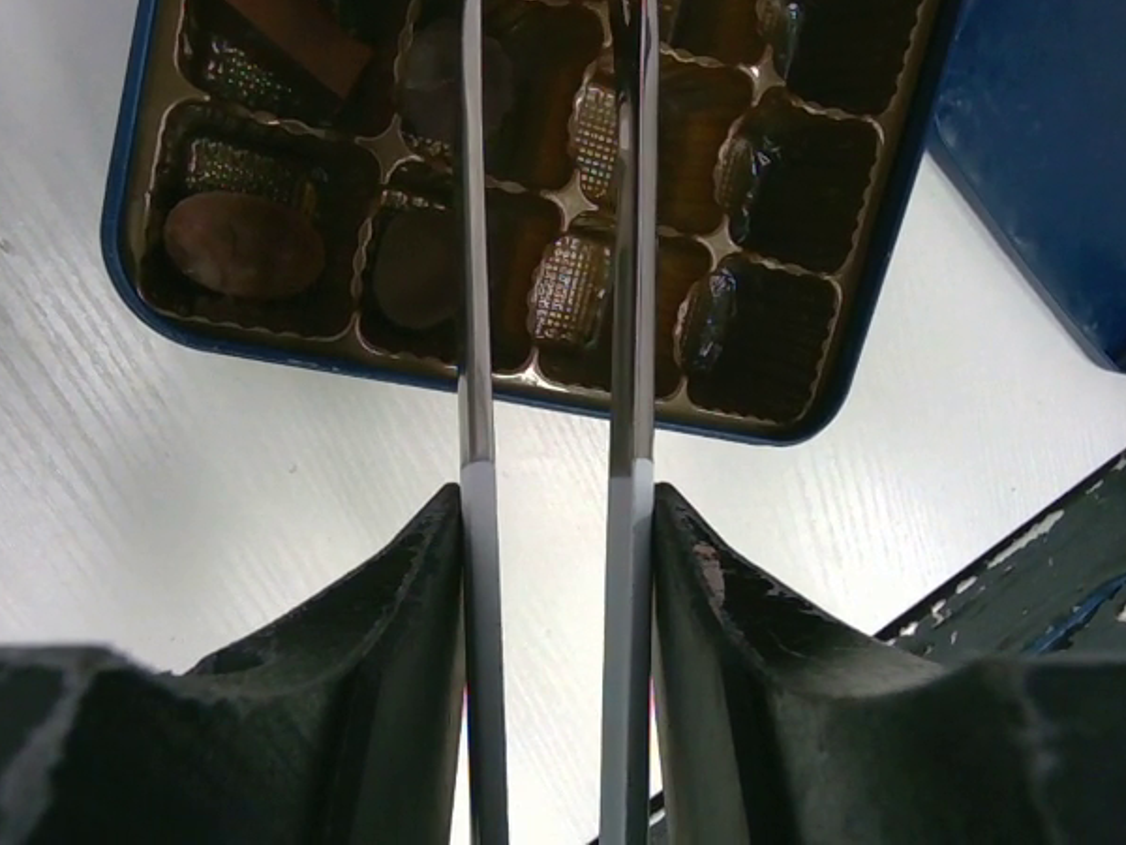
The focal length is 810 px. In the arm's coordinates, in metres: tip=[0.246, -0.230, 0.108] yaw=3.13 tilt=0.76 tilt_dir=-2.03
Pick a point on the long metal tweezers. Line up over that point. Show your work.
Long metal tweezers: at (620, 671)
Spot straight below the gripper: (433, 395)
Error right in the image ≈ -0.004 m
Error up in the image ≈ -0.017 m
Image right, in the arm's axes = (cos(yaw), sin(yaw)) = (cos(3.13), sin(3.13)) = (-1.000, 0.012)
Image up, in the arm's axes = (-sin(yaw), cos(yaw)) = (-0.012, -1.000)
Move = error right · image right + error up · image up = -0.004 · (-1.000, 0.012) + (-0.017) · (-0.012, -1.000) = (0.004, 0.017) m
Goal = tip + move = (0.246, -0.230) + (0.004, 0.017) = (0.250, -0.213) m
Length of the move = √(0.004² + 0.017²) = 0.017 m
Already lined up (within 0.02 m)? 0.017 < 0.02, so yes
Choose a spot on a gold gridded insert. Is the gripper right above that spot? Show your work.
Gold gridded insert: at (730, 10)
Spot straight below the gripper: (433, 395)
Error right in the image ≈ 0.071 m
Error up in the image ≈ 0.102 m
Image right, in the arm's axes = (cos(yaw), sin(yaw)) = (cos(3.13), sin(3.13)) = (-1.000, 0.012)
Image up, in the arm's axes = (-sin(yaw), cos(yaw)) = (-0.012, -1.000)
Move = error right · image right + error up · image up = 0.071 · (-1.000, 0.012) + 0.102 · (-0.012, -1.000) = (-0.072, -0.101) m
Goal = tip + move = (0.246, -0.230) + (-0.072, -0.101) = (0.174, -0.331) m
Length of the move = √((-0.072)² + (-0.101)²) = 0.124 m
Lined up (within 0.02 m)? 0.124 ≥ 0.02, so no
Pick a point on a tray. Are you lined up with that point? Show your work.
Tray: at (776, 233)
Spot straight below the gripper: (433, 395)
Error right in the image ≈ 0.089 m
Error up in the image ≈ 0.046 m
Image right, in the arm's axes = (cos(yaw), sin(yaw)) = (cos(3.13), sin(3.13)) = (-1.000, 0.012)
Image up, in the arm's axes = (-sin(yaw), cos(yaw)) = (-0.012, -1.000)
Move = error right · image right + error up · image up = 0.089 · (-1.000, 0.012) + 0.046 · (-0.012, -1.000) = (-0.090, -0.045) m
Goal = tip + move = (0.246, -0.230) + (-0.090, -0.045) = (0.156, -0.275) m
Length of the move = √((-0.090)² + (-0.045)²) = 0.101 m
Lined up (within 0.02 m)? 0.101 ≥ 0.02, so no
